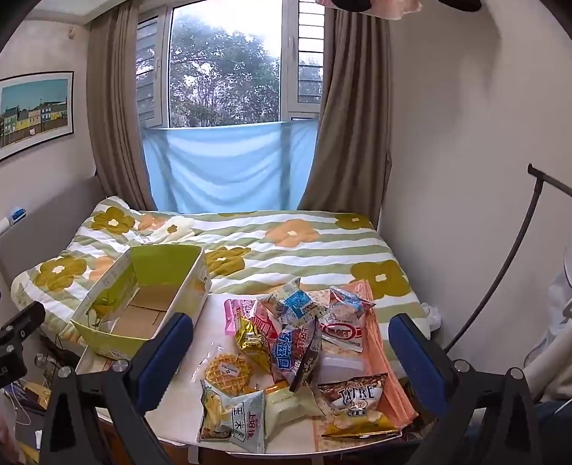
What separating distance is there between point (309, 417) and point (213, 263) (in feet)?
2.604

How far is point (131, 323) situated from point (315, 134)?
1.494 metres

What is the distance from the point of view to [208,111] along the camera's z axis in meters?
1.414

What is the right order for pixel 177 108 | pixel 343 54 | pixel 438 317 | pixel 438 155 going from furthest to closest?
pixel 177 108 → pixel 343 54 → pixel 438 155 → pixel 438 317

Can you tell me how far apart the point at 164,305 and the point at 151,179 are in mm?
1359

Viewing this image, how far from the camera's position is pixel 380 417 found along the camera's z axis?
235 mm

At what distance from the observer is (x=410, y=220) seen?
3.877 feet

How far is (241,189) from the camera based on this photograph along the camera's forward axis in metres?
1.634

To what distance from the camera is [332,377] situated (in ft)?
1.129

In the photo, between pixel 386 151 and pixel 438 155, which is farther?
pixel 386 151

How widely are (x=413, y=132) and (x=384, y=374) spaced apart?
4.176 feet

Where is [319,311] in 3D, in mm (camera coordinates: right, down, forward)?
(71, 168, 474)

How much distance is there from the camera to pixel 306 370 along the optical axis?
290 mm

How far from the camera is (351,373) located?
0.344 meters

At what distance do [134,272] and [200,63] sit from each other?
1.517 meters

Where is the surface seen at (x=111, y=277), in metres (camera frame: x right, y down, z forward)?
(-0.426, 0.102, 0.443)

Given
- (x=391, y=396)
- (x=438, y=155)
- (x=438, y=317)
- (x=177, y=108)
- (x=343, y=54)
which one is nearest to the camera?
(x=391, y=396)

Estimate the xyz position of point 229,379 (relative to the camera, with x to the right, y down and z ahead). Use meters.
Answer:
(-0.100, 0.254, 0.339)

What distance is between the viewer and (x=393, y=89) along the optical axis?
1.251 metres

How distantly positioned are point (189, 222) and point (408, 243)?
1.296 metres

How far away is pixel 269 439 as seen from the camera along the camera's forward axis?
25.8cm

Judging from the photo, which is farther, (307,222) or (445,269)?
(307,222)

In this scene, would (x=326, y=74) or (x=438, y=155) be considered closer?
(x=438, y=155)
